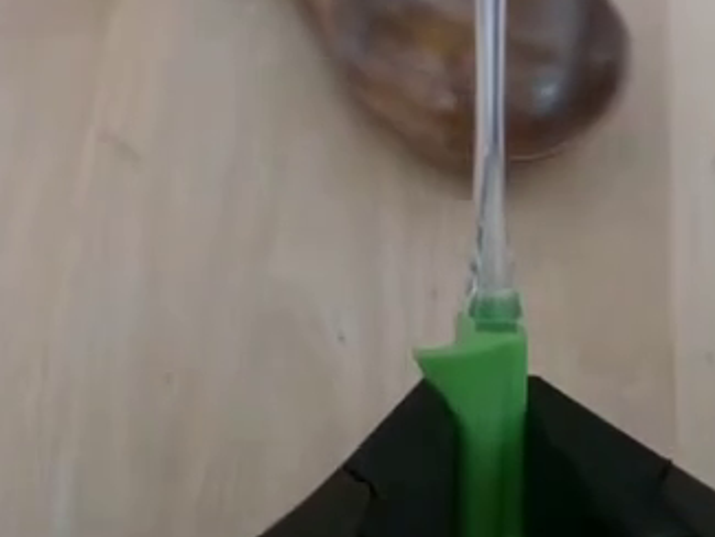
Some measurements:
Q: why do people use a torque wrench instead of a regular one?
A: it lets them tighten a bolt to a set torque so it isn't too loose or too tight.
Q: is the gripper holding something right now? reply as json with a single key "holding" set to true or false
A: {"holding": true}
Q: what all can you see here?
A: there's a slim tool with a green handle and a shiny shaft, black gripper jaws, a glossy brown rounded object and a pale wood-look surface.
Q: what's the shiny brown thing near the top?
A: it looks like a glossy, rounded wooden item, maybe a bowl or a big spoon.
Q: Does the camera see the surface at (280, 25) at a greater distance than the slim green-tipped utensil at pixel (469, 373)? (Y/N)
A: Y.
